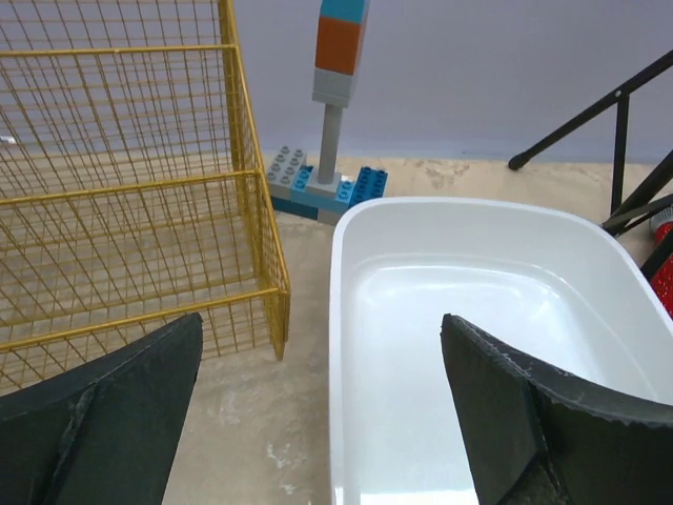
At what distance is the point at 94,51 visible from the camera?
254 mm

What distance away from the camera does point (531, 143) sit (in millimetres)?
589

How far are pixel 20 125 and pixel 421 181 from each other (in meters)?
0.487

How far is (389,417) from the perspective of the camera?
1.091 ft

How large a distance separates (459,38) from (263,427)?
45.8 centimetres

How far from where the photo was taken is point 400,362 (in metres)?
0.364

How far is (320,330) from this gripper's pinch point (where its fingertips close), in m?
0.233

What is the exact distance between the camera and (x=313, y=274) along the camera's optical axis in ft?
1.361

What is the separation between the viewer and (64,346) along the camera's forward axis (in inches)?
13.24

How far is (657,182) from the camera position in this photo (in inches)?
16.58

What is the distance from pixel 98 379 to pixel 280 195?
0.365 m

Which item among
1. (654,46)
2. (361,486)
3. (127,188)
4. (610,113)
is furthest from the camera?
(610,113)

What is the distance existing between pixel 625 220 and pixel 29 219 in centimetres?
62.7

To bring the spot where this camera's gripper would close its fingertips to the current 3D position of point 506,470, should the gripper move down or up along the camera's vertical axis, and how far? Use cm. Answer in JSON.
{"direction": "down", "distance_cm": 2.5}

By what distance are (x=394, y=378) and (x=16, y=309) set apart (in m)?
0.334

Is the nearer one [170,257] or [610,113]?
[170,257]

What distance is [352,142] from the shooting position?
0.548 m

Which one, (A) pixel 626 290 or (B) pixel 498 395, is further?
(A) pixel 626 290

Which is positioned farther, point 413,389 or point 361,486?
point 413,389

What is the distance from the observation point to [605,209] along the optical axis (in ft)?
1.748

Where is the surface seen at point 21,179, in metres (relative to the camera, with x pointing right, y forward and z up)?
(-0.356, 0.448, 0.085)

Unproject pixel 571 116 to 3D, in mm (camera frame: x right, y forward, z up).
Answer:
(318, 565, 194)

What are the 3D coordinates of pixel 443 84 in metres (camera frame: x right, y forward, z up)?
(0.125, 0.510, 0.214)

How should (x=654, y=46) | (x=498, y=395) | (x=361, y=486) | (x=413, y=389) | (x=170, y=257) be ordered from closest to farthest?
(x=498, y=395) → (x=361, y=486) → (x=413, y=389) → (x=170, y=257) → (x=654, y=46)

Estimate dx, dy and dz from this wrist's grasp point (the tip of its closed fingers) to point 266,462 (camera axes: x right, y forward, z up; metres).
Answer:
(-0.049, 0.156, -0.130)

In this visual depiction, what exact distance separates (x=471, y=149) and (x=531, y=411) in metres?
0.549

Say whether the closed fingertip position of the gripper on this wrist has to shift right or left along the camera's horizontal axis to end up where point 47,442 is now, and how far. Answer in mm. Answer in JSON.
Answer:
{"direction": "left", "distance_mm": 42}
